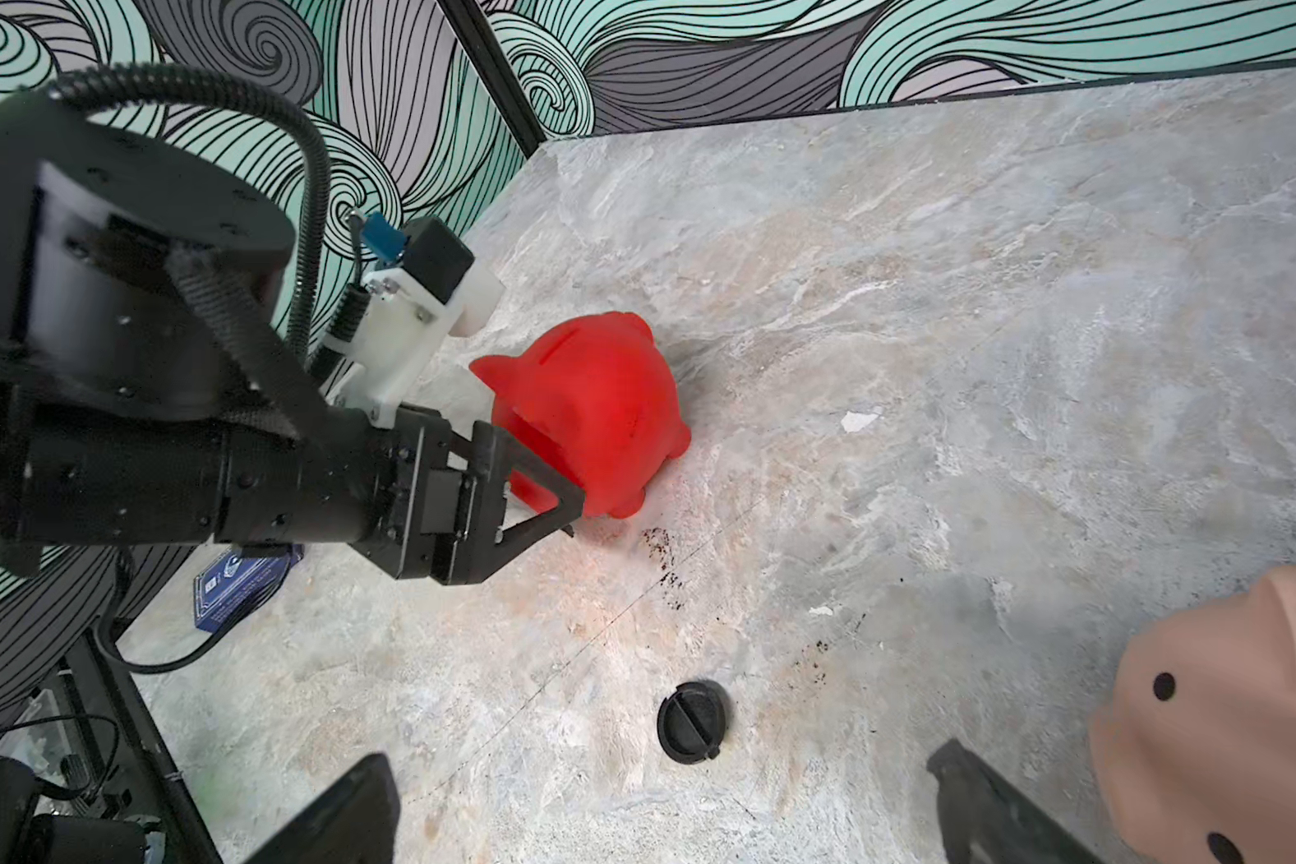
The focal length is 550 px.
- How much is the width of the loose black plug?
1) 1.5 in 2) 3.0 in
- 1
- Estimate depth: the blue card.
1) 18.0 in 2) 38.3 in
- 1
- How far away from the viewer does the loose black plug sit?
1) 10.8 in 2) 6.4 in
- 1
